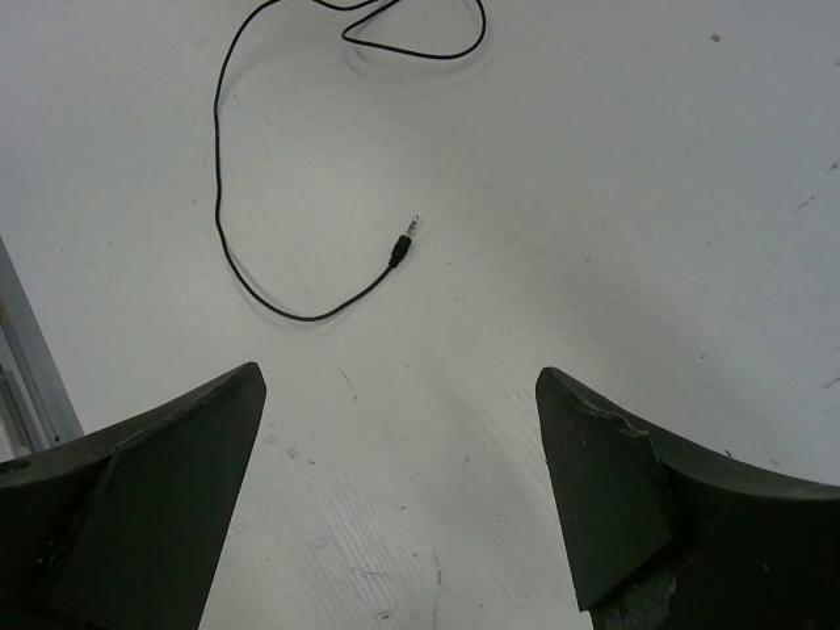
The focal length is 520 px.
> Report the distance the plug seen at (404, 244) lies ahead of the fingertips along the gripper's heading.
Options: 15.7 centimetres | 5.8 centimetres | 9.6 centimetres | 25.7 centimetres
15.7 centimetres
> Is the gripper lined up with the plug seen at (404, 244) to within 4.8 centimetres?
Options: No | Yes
No
